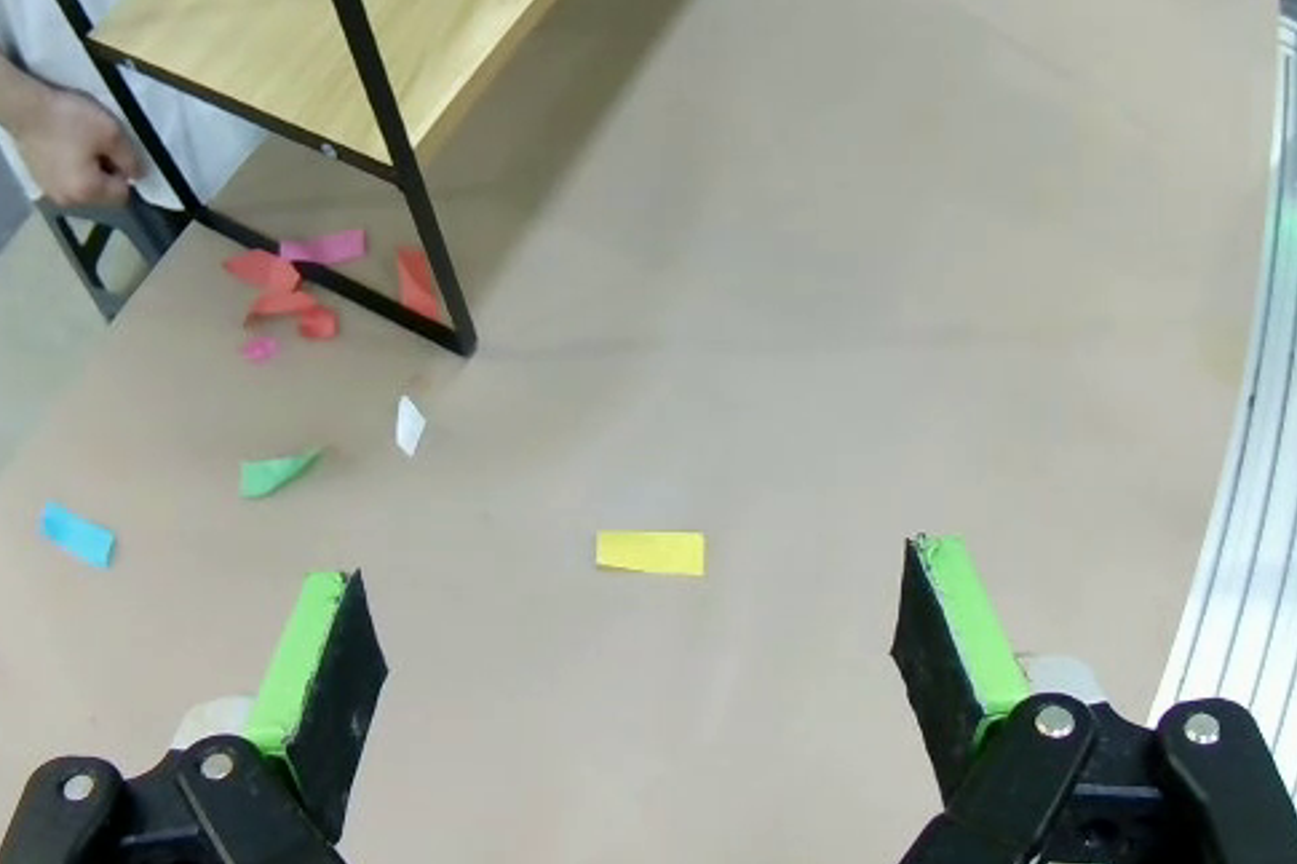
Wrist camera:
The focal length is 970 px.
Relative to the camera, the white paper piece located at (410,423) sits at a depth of 19.2 inches.
